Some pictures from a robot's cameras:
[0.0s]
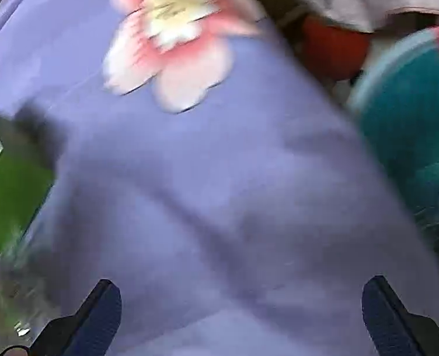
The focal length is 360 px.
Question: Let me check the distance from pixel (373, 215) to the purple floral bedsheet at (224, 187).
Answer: It comes to 7.8 cm.

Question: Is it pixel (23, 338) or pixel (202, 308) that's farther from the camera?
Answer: I'd go with pixel (23, 338).

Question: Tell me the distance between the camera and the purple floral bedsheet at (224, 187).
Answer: 19.1 cm from the camera.

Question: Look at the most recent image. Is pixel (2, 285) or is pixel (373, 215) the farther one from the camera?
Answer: That would be pixel (2, 285).

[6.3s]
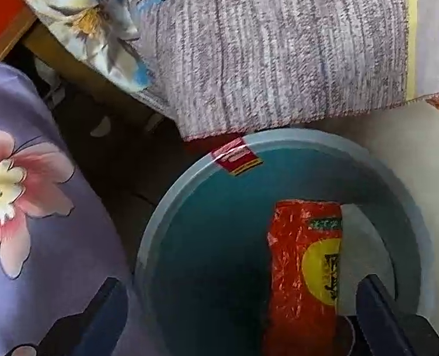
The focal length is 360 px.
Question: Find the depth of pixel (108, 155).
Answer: Looks like 70.4 cm.

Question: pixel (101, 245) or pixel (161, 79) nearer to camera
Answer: Pretty sure it's pixel (101, 245).

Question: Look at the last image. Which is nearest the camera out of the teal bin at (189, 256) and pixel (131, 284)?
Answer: It's pixel (131, 284).

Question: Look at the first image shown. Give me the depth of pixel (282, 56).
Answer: The camera is 20.5 cm from pixel (282, 56).

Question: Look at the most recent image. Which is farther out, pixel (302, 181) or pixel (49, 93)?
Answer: Pixel (49, 93).

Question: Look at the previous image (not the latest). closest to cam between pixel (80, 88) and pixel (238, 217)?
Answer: Going with pixel (238, 217).

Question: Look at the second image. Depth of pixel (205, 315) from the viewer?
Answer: Depth: 32.6 cm.

